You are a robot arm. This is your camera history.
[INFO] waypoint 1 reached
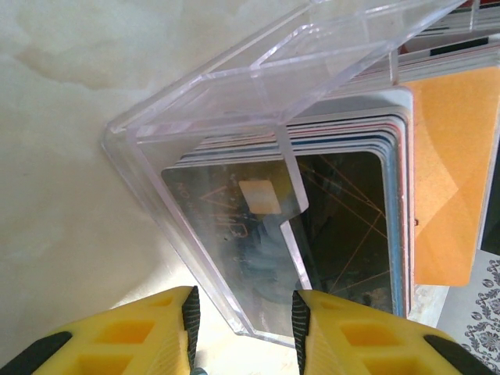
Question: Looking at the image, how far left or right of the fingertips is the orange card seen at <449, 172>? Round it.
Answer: Right by 0.06 m.

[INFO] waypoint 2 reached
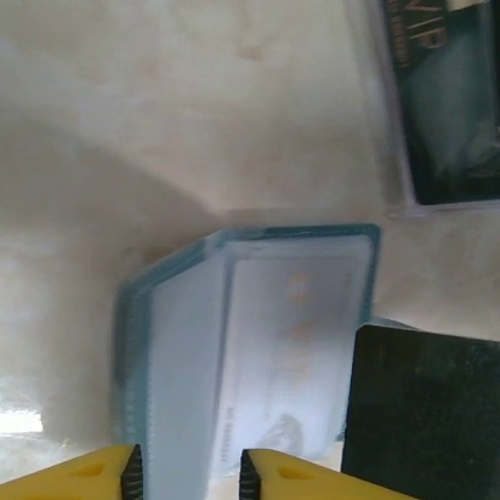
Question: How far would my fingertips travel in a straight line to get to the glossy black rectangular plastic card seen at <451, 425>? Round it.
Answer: Approximately 0.07 m.

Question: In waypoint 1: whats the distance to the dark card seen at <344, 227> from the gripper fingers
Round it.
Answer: Approximately 0.04 m.

